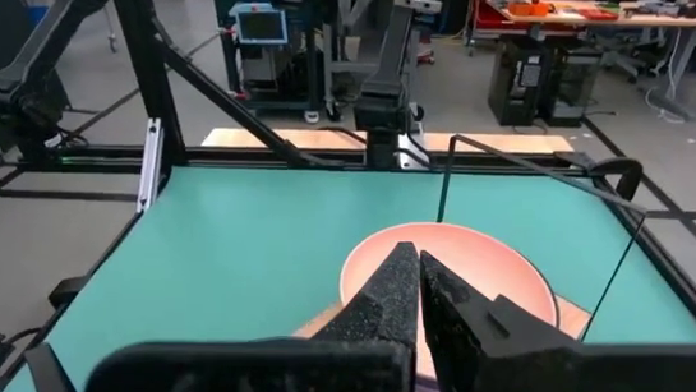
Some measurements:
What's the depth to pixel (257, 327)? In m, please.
0.5m

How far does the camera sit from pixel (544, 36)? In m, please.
2.7m

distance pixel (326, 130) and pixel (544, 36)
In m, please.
2.5m

